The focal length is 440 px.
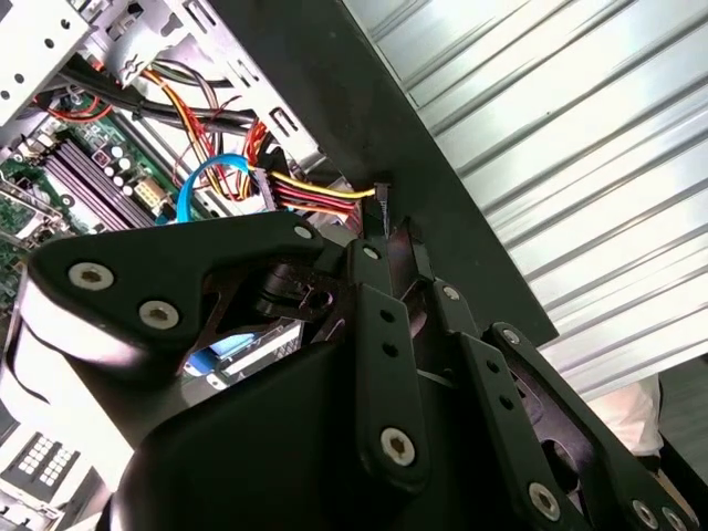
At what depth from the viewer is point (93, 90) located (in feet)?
0.82

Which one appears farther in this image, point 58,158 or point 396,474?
point 58,158

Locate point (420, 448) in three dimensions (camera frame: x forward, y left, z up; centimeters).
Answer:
(6.7, -1.0, -2.8)

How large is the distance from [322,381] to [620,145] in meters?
0.34

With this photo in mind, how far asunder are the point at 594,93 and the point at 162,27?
290 millimetres

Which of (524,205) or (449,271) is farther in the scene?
(524,205)

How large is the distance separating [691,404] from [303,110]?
179.7 cm

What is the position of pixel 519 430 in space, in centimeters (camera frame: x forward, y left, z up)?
(7.9, -3.0, -3.1)

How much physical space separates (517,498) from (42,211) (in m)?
0.40

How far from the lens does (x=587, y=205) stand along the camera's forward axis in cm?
35.5

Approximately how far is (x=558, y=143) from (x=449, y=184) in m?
0.21

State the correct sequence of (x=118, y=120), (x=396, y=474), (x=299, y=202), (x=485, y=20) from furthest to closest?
(x=118, y=120) → (x=485, y=20) → (x=299, y=202) → (x=396, y=474)

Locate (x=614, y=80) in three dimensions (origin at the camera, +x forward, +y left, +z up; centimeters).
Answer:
(30.6, -18.5, 13.0)

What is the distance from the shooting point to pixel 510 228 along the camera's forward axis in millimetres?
367

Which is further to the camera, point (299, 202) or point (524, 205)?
point (524, 205)

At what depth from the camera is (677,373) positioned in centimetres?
137.4

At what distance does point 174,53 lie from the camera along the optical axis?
0.30 meters

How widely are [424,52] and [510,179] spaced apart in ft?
0.39

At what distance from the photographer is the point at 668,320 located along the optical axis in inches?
15.94

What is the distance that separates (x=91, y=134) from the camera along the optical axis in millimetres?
321

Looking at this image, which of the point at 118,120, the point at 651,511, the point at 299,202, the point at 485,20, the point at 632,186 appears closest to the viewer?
the point at 651,511

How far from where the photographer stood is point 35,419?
0.261 feet

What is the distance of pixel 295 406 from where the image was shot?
0.238ft
